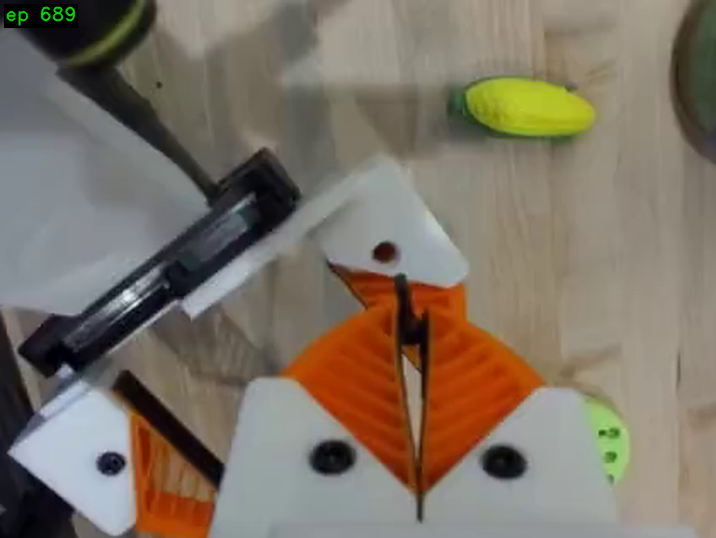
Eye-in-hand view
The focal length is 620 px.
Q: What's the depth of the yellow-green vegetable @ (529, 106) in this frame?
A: Relative to the camera, the yellow-green vegetable @ (529, 106) sits at a depth of 36.4 cm.
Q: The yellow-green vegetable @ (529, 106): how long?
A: The longest side of the yellow-green vegetable @ (529, 106) is approximately 8.7 cm.
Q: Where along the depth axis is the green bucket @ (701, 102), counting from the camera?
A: Measured from the camera, the green bucket @ (701, 102) is 37.4 cm away.
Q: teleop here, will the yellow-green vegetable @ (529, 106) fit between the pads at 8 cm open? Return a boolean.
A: true
